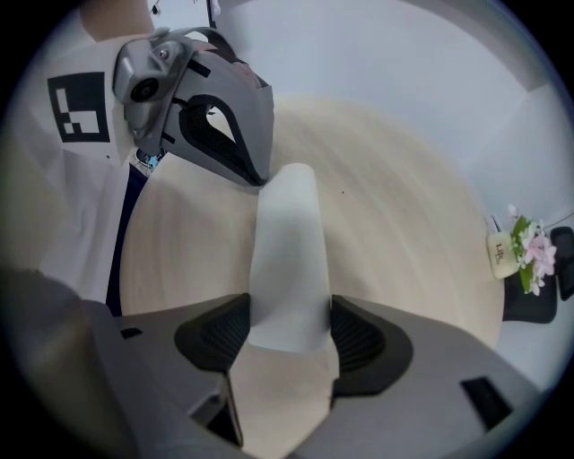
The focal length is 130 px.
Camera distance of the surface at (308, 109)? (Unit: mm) 269 millimetres
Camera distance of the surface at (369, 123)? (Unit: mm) 270 millimetres
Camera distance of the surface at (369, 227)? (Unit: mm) 143 millimetres
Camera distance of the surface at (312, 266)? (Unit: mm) 96 millimetres
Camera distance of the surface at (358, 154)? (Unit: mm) 199 millimetres
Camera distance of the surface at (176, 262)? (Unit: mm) 118 millimetres
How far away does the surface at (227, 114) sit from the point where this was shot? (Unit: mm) 64 millimetres
